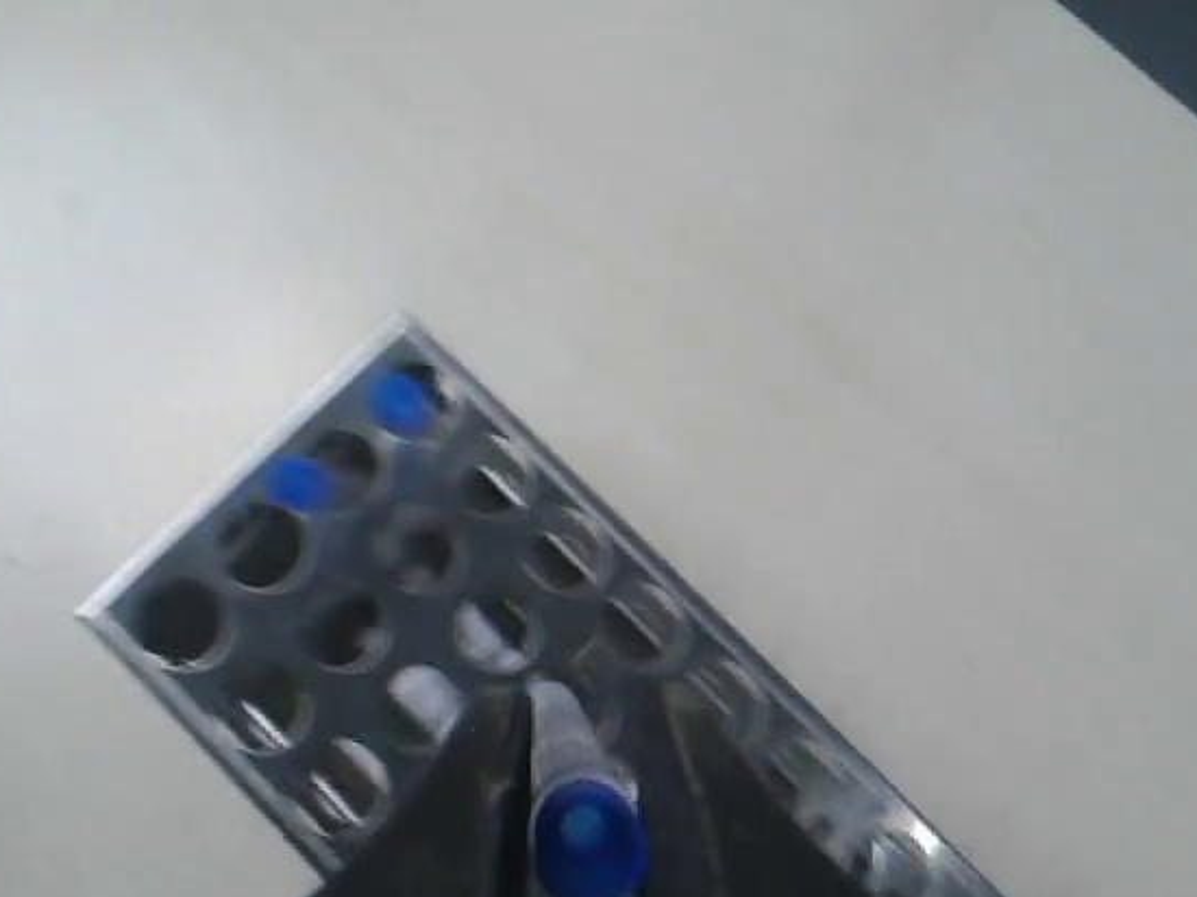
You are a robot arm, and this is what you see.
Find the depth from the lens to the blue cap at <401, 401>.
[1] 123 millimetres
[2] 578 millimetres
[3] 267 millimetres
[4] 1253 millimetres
3
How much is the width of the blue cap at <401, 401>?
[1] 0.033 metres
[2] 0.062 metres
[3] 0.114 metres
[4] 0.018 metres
4
